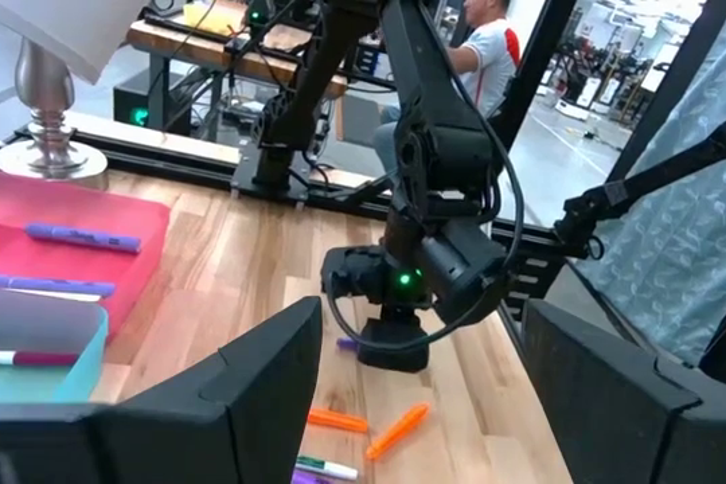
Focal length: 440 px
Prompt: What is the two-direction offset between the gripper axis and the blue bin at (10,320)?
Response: Left by 33.5 cm, down by 13.0 cm.

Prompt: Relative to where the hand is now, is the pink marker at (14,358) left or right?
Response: Left.

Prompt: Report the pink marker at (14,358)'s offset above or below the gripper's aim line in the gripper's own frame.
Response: Down by 16.2 cm.

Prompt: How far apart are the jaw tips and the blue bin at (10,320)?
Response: Approximately 42.4 cm.

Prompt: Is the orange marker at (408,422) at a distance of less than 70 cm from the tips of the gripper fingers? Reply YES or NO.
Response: YES.

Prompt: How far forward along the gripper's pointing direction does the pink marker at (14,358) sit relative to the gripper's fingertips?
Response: Approximately 21.7 cm.

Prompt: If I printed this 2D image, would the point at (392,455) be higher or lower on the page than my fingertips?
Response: Lower.

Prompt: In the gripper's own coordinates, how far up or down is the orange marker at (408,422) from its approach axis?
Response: Down by 25.8 cm.

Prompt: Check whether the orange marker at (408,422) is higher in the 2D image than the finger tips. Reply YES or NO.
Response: NO.

